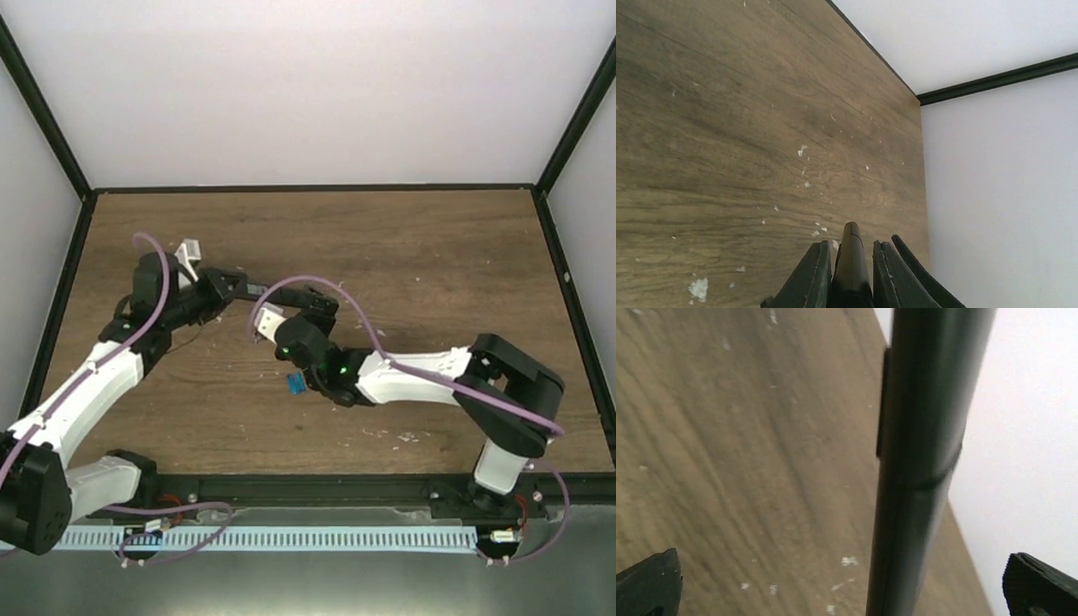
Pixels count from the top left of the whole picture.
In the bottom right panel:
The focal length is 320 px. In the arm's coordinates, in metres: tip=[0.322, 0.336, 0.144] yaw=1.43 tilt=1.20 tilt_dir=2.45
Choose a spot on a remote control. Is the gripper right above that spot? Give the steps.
Remote control: at (923, 450)
Where the gripper would land: (658, 591)
Offset right in the picture: about -0.037 m, ignoring height (the point only appears right of the landing spot because of the viewpoint)
Offset up in the picture: about 0.012 m
Picture right, in the arm's axes = (cos(yaw), sin(yaw)) = (cos(1.43), sin(1.43)) = (0.140, 0.990)
Picture up, in the arm's axes = (-sin(yaw), cos(yaw)) = (-0.990, 0.140)
Move = offset right * picture right + offset up * picture up = -0.037 * (0.140, 0.990) + 0.012 * (-0.990, 0.140) = (-0.017, -0.035) m
New position = tip + move = (0.322, 0.336) + (-0.017, -0.035) = (0.305, 0.301) m
Distance to move = sqrt((-0.017)^2 + (-0.035)^2) = 0.039 m
Lined up (within 0.02 m)? 0.039 >= 0.02, so no
